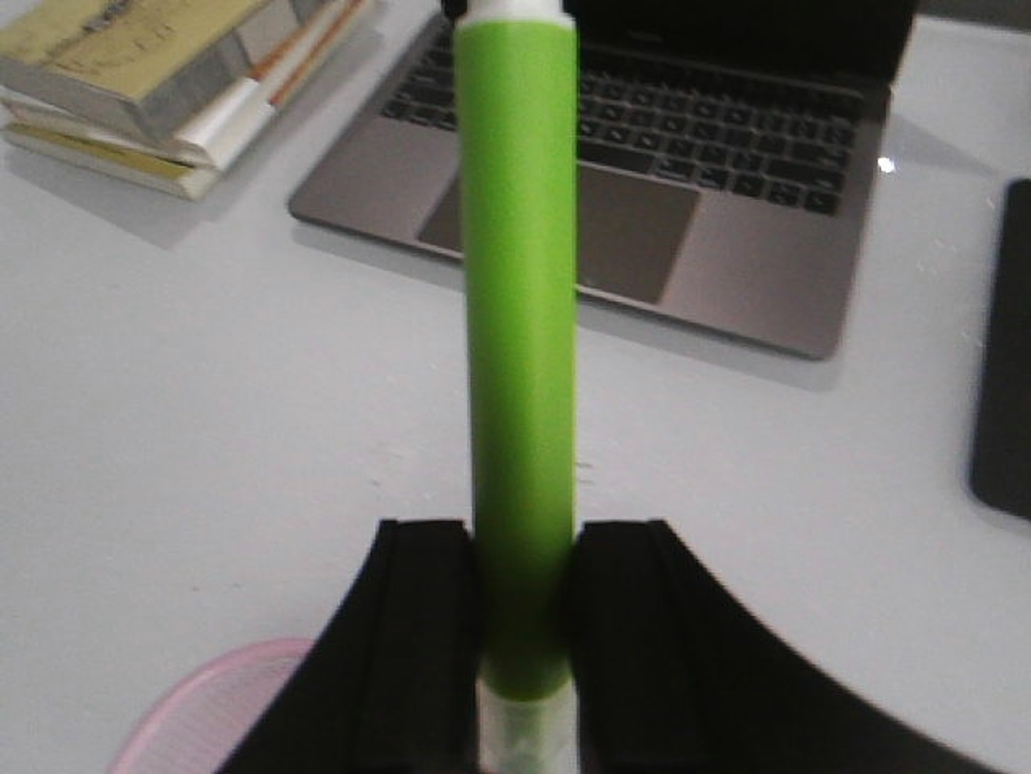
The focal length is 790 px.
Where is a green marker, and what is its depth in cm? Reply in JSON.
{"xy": [513, 44], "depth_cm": 8.9}
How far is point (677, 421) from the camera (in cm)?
36.5
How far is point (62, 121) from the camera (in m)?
0.49
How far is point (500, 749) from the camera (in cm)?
12.5
